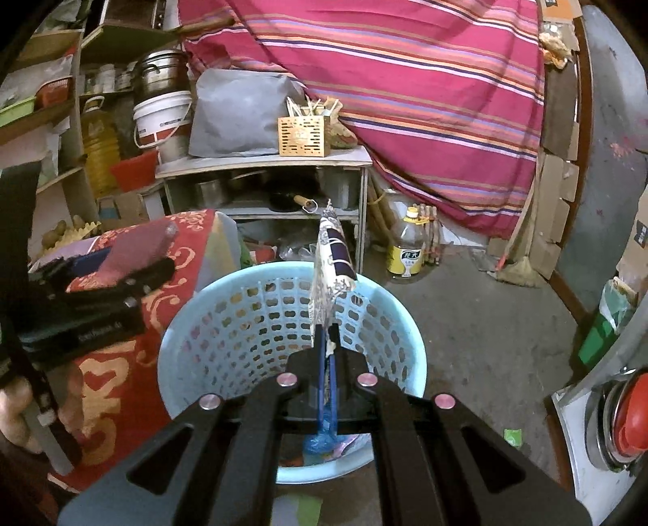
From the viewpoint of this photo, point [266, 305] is 325 millimetres away.
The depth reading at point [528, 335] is 773 millimetres.
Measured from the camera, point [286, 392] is 72 millimetres away.
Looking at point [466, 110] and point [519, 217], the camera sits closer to point [466, 110].
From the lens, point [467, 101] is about 790 millimetres away.
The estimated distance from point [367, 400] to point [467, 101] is 1218 millimetres.
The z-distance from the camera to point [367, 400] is 73 millimetres.
